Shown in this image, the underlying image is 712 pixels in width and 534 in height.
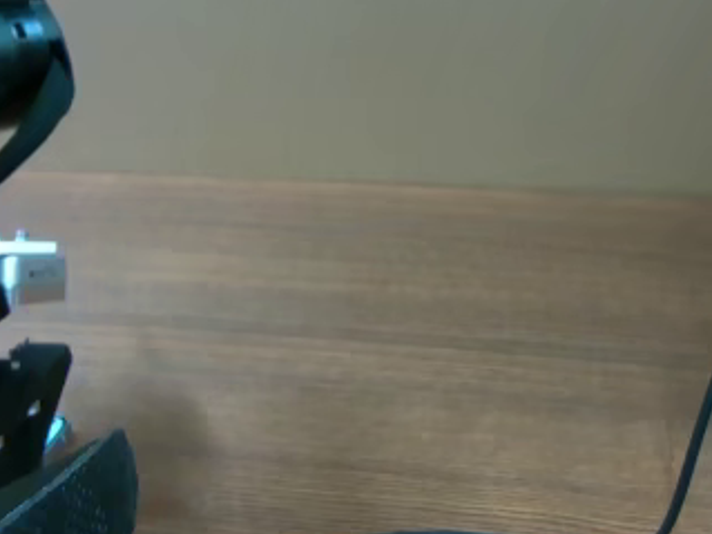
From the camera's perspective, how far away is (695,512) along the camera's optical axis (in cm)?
31.0

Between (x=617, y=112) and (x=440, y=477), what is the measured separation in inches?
14.52

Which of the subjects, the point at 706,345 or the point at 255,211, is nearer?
the point at 706,345

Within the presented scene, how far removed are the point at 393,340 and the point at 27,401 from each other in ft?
0.665

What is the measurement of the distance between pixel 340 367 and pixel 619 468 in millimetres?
166

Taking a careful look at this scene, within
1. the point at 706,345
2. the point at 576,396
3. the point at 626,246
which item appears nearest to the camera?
the point at 576,396

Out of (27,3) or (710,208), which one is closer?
(27,3)

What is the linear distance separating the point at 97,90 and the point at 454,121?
0.317 m

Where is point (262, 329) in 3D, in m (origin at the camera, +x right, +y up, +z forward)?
(-0.055, -0.038, 0.468)

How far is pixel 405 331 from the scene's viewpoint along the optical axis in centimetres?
45.1

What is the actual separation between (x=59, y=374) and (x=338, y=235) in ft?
0.920

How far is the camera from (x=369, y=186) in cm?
64.9

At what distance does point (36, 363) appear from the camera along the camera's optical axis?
1.017 feet

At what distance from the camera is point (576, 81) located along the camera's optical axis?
1.873 ft

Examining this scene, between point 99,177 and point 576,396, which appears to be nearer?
point 576,396

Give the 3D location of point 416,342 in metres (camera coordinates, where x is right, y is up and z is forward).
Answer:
(0.038, -0.045, 0.441)

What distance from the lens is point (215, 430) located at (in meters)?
0.392

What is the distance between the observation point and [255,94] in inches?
25.34

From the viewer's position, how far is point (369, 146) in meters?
0.644

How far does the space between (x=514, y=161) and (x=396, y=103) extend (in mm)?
114

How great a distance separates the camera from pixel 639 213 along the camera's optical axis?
569 millimetres

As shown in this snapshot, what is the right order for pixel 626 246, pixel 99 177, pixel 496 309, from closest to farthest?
1. pixel 496 309
2. pixel 626 246
3. pixel 99 177

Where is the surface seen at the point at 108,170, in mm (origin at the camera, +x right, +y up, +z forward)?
(-225, 91, 717)
